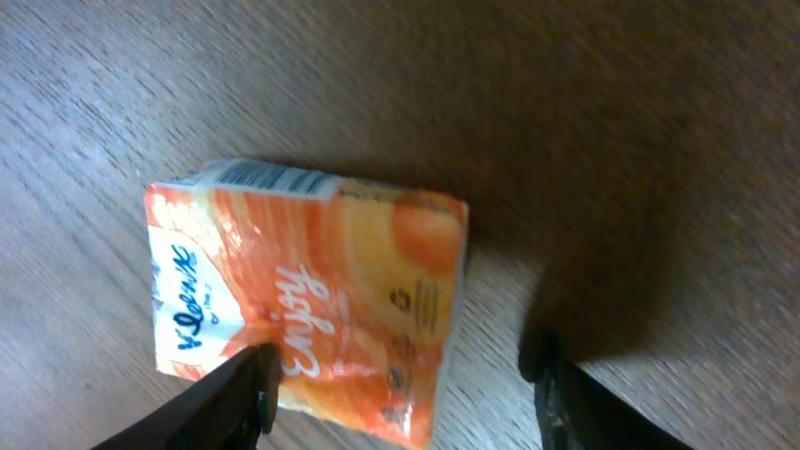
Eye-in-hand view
What is the Euclidean distance from the gripper fingertips to the orange packet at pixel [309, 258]? (in metres) No need to be exact.
Answer: 0.03 metres.
